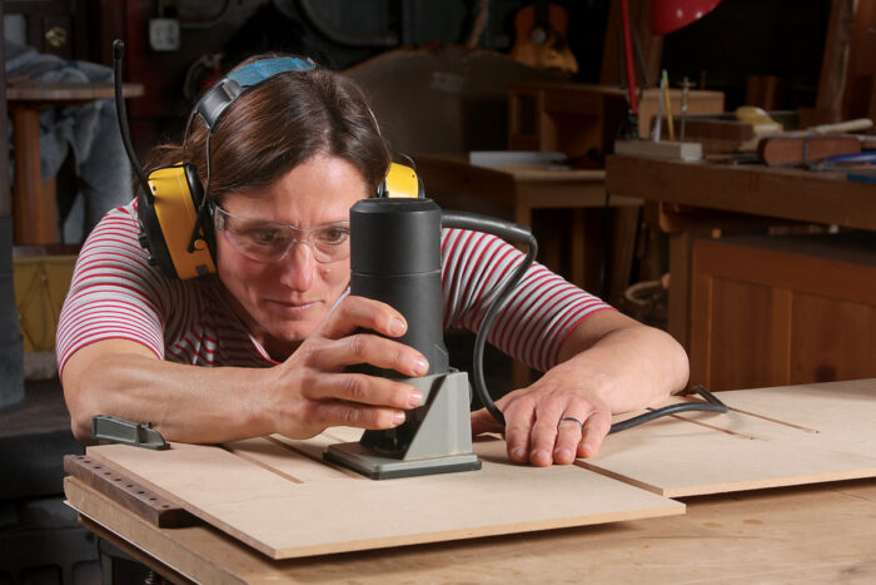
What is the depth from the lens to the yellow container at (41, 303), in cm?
451.1
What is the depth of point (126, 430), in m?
1.799
